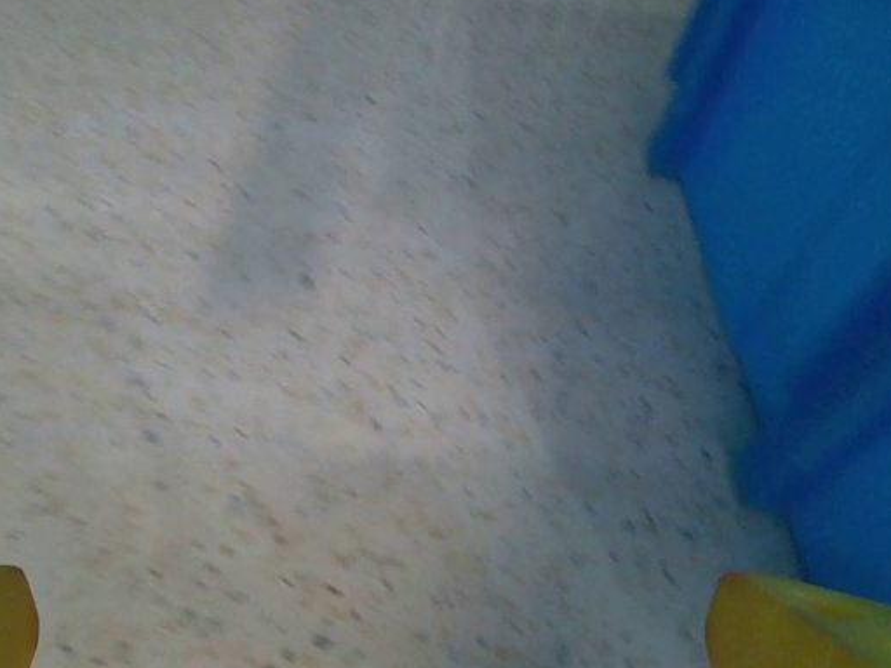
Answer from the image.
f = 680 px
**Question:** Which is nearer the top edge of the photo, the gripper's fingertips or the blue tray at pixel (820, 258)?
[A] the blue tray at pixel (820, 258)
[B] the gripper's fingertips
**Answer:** A

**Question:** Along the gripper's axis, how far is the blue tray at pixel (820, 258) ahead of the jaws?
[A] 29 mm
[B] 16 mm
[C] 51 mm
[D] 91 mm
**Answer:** D

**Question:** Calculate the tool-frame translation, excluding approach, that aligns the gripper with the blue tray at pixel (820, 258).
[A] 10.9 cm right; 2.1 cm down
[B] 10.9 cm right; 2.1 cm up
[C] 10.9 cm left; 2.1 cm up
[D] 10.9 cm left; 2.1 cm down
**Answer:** B

